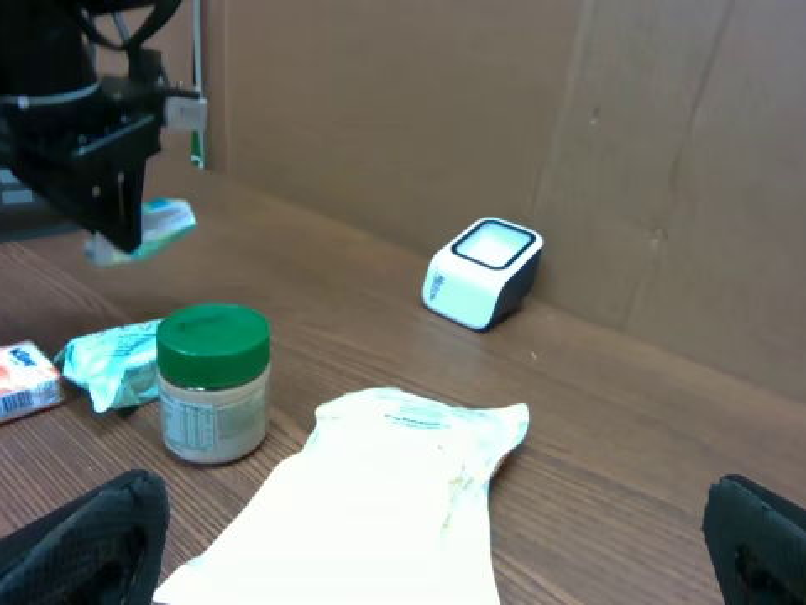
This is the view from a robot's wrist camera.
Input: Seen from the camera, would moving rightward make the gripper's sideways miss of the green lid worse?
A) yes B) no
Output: A)
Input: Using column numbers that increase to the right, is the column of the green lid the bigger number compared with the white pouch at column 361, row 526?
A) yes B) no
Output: B)
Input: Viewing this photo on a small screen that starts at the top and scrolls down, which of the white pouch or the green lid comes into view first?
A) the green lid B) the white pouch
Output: A)
